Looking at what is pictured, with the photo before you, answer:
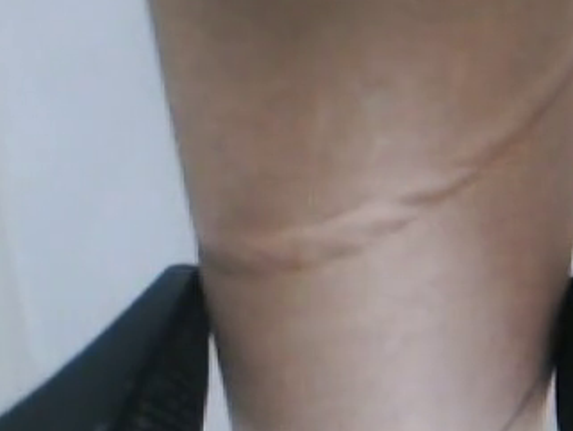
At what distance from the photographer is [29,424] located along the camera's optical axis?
8.3cm

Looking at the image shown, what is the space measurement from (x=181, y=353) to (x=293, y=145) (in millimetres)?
33

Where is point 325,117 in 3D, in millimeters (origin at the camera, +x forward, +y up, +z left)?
(84, 9, -4)

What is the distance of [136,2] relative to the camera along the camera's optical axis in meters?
0.210

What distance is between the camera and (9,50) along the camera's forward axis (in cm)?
21.0

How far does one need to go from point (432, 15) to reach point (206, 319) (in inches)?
2.19

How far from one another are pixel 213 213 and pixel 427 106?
0.097ft

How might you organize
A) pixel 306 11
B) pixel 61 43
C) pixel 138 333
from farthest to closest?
pixel 61 43
pixel 138 333
pixel 306 11

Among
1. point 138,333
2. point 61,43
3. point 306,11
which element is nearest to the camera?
point 306,11

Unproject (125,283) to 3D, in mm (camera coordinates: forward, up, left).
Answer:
(229, -16, 39)

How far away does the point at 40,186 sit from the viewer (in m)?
0.220

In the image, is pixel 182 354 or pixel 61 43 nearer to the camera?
pixel 182 354

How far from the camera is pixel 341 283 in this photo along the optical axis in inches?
3.76

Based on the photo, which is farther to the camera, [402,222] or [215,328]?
[215,328]

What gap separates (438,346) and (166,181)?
134 millimetres

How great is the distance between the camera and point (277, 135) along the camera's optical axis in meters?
0.087

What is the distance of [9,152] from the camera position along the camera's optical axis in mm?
216

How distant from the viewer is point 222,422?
248 millimetres

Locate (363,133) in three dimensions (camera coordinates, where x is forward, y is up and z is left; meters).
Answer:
(0.085, 0.008, -0.007)

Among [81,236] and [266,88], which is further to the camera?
[81,236]

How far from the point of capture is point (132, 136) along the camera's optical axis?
0.219 metres

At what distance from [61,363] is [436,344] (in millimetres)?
153
